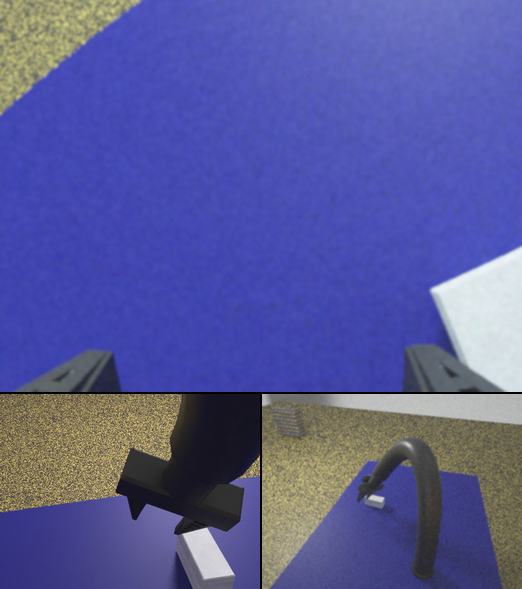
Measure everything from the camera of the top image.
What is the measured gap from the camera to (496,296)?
0.09 metres

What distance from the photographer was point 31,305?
0.20m

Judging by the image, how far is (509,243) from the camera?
0.13 meters

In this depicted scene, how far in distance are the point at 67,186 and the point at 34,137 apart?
3.6 centimetres

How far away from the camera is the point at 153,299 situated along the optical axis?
174 millimetres

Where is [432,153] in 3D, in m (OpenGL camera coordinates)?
(0.052, 0.013, -0.148)

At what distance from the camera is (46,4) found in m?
1.24

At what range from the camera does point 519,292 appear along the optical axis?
0.09 m

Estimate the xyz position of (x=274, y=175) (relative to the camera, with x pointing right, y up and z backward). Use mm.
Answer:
(5, 7, -167)

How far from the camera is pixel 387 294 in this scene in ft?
0.47

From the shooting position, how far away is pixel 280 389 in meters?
0.15

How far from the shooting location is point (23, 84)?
3.904 feet

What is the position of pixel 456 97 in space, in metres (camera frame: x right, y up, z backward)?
(0.060, 0.031, -0.149)
